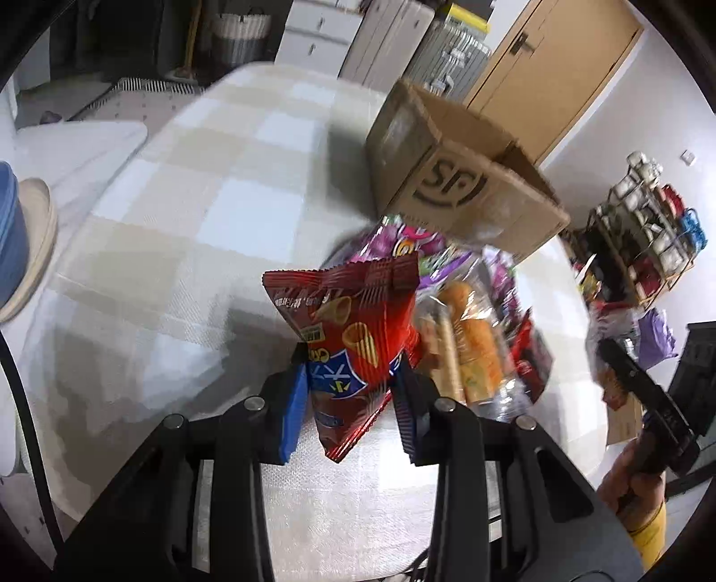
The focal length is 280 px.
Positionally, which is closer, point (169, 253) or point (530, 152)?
point (169, 253)

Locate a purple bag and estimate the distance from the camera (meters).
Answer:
[402,241], 0.178 meters

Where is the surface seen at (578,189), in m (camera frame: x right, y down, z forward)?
(1.698, -0.690, 1.461)

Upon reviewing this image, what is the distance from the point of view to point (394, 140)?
21.6 cm

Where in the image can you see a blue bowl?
[8,233]

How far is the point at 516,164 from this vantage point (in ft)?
0.953

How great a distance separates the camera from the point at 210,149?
0.212 m

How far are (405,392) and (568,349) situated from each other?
329 millimetres

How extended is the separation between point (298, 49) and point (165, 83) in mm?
771

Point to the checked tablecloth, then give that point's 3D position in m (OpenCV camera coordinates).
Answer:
(187,215), at (-0.120, -0.047, 0.170)

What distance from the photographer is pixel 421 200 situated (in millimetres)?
199

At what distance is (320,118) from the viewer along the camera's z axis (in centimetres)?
30.8

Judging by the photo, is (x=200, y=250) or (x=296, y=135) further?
(x=296, y=135)

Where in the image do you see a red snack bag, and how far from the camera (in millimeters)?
(358, 322), 98 millimeters

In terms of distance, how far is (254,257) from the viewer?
0.176 metres

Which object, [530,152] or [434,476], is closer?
[434,476]

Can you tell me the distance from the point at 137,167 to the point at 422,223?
10.09 inches

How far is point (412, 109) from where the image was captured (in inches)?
7.39

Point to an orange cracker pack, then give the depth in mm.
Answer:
(474,354), 149 mm

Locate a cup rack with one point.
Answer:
(649, 233)

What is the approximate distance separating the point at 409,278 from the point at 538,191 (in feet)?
0.896

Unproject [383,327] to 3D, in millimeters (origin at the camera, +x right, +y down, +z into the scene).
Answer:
(11, 17, 97)

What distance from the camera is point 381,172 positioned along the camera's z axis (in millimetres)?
234
